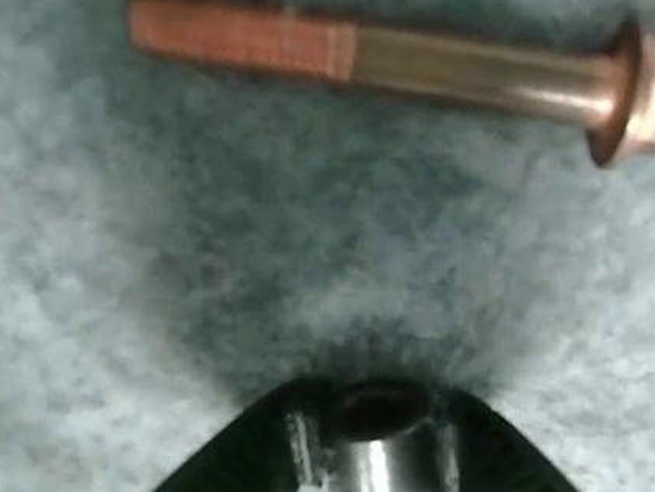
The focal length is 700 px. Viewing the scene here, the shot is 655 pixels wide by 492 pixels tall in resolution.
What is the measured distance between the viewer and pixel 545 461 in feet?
0.325

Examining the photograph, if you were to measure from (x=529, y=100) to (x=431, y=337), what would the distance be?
48 mm

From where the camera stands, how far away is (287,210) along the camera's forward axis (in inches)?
4.96

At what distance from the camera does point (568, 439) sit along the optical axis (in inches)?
5.37

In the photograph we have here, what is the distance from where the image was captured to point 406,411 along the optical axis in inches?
4.61

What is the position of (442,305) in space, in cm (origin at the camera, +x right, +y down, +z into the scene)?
(2.1, 1.1, 12.9)

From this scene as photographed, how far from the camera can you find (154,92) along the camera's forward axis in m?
0.121

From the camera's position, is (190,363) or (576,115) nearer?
(576,115)

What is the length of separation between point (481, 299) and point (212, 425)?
5.9 cm

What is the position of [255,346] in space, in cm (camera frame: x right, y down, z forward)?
(-1.3, 1.9, 13.5)

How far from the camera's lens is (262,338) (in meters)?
0.134

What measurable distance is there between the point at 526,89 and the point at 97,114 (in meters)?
0.071

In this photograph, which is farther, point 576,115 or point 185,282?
point 185,282

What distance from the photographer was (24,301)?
13.6 centimetres

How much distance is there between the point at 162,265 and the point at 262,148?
0.029m

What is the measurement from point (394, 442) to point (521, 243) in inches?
1.66

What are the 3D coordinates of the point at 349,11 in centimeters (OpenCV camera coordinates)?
(0.4, -3.7, 11.4)

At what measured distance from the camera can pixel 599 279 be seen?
12.5 centimetres

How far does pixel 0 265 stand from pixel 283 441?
62 mm

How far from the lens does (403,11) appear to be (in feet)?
0.372
